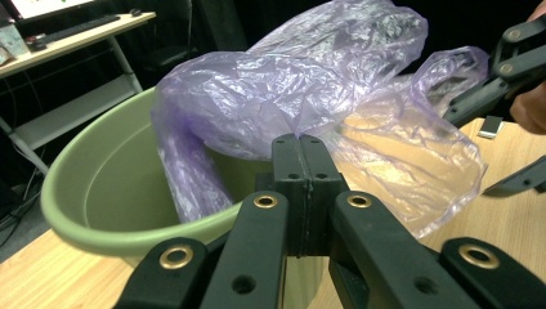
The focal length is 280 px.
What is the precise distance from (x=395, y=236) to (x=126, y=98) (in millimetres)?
2234

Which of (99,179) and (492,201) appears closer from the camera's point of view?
(99,179)

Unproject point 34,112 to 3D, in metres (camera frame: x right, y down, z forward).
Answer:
(-1.431, -0.252, 1.659)

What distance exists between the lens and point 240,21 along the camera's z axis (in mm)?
1457

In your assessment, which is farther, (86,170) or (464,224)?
(464,224)

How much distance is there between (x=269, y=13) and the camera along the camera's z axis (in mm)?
1336

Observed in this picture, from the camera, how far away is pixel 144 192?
0.913 feet

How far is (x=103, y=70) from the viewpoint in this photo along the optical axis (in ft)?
6.381

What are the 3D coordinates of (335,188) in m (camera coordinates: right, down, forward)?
(0.019, 0.010, 0.084)

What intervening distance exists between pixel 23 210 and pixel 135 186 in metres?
1.830

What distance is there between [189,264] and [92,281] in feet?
1.283

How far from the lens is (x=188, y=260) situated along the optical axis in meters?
0.057

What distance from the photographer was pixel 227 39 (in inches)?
57.80

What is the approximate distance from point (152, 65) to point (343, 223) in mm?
2060

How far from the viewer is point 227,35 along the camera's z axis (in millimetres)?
1458

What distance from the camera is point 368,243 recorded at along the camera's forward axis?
0.197 feet

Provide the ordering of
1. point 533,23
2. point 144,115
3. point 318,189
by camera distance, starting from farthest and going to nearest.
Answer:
point 144,115
point 533,23
point 318,189
